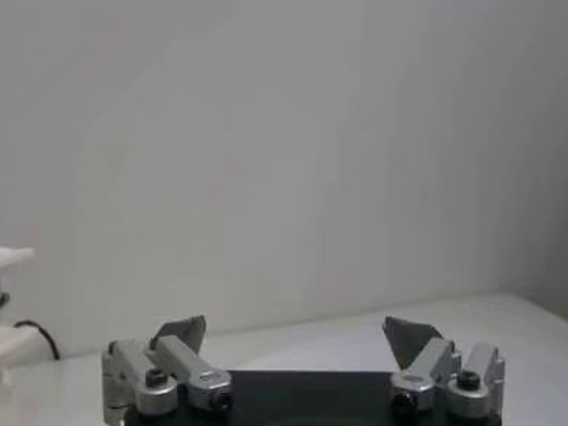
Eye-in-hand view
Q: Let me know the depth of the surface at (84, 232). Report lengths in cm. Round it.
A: Its depth is about 68 centimetres.
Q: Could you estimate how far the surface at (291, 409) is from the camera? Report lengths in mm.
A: Close to 143 millimetres.
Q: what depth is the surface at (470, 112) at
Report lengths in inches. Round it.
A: It's 27 inches away.
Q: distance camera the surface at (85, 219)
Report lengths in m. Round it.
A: I'd say 0.67 metres.
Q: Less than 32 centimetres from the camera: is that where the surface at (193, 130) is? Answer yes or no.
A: No.
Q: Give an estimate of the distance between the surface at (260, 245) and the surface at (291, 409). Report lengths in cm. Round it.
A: Just about 55 centimetres.
